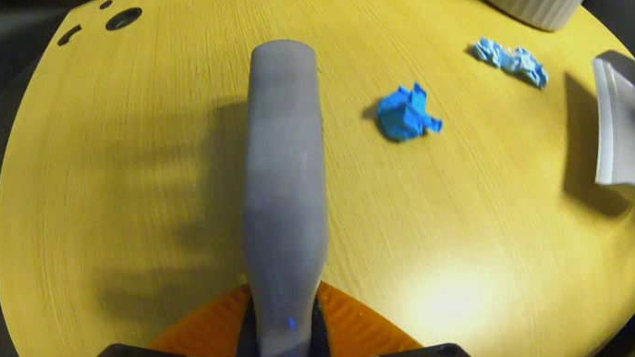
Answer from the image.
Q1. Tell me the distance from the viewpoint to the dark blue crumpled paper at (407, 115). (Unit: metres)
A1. About 0.18 metres.

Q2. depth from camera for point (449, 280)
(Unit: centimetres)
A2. About 17 centimetres.

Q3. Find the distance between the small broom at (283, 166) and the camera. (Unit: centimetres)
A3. About 12 centimetres.

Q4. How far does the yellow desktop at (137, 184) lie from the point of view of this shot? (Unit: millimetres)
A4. About 186 millimetres.

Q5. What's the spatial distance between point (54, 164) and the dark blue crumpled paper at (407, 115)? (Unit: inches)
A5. About 11 inches.

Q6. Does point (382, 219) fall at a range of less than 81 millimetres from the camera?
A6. No.

